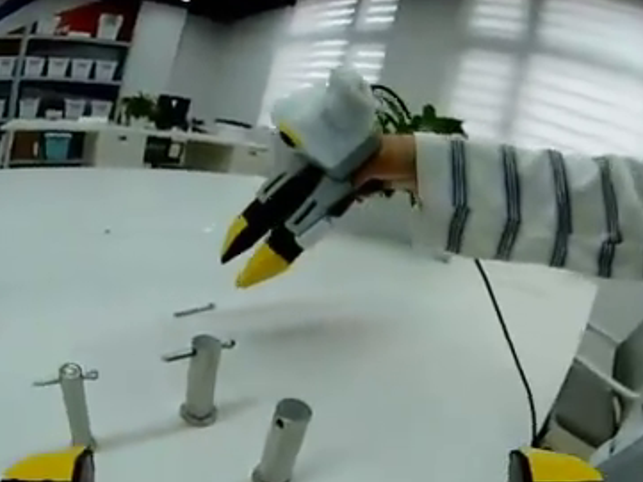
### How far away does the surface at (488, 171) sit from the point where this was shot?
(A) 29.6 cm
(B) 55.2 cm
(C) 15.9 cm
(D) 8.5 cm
(A) 29.6 cm

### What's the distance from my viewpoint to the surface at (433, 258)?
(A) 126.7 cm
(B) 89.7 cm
(B) 89.7 cm

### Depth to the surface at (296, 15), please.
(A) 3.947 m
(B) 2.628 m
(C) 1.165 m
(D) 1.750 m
(A) 3.947 m

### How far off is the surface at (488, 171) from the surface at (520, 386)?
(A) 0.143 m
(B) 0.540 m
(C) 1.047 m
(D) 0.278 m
(D) 0.278 m

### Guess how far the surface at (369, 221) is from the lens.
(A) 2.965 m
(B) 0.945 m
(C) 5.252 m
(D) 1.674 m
(B) 0.945 m

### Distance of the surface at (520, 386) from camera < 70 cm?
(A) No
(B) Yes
(B) Yes

